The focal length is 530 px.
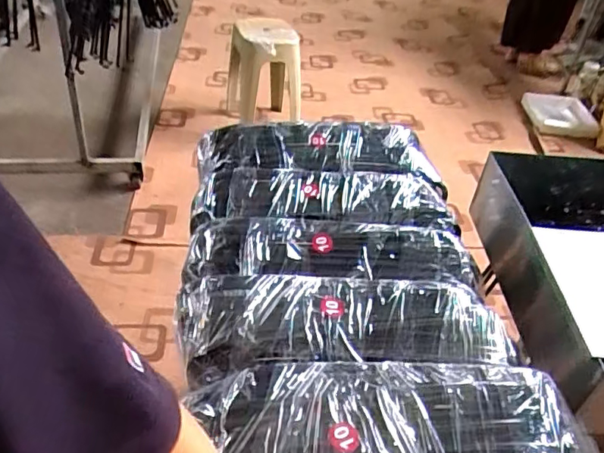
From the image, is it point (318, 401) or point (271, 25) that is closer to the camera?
point (318, 401)

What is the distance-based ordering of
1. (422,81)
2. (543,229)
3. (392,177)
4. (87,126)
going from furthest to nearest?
1. (422,81)
2. (87,126)
3. (392,177)
4. (543,229)

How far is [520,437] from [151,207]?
71.22 inches

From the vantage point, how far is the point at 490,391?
0.484m

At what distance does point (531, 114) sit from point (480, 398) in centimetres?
251.0

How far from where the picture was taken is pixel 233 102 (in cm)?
254.6

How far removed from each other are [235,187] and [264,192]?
0.042 m

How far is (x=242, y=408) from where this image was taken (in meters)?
0.462

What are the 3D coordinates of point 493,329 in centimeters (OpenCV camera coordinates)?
(21.0, 11.4, 58.0)

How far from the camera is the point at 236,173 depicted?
0.743 meters

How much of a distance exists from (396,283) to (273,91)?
1.990 meters

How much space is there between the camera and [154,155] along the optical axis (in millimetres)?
2358

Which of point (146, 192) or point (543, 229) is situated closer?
point (543, 229)

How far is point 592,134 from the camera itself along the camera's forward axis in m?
2.512

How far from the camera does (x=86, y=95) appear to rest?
2.026 meters

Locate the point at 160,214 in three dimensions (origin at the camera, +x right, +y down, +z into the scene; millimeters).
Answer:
(-536, -47, 2022)

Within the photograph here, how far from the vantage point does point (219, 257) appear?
2.110 ft

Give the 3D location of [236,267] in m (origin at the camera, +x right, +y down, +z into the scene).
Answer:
(-0.076, 0.047, 0.612)

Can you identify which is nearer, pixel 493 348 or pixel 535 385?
pixel 535 385

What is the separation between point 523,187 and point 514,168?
5.8 cm

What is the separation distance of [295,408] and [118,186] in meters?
1.802

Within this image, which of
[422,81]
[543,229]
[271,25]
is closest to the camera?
[543,229]

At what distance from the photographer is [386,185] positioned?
0.740 metres
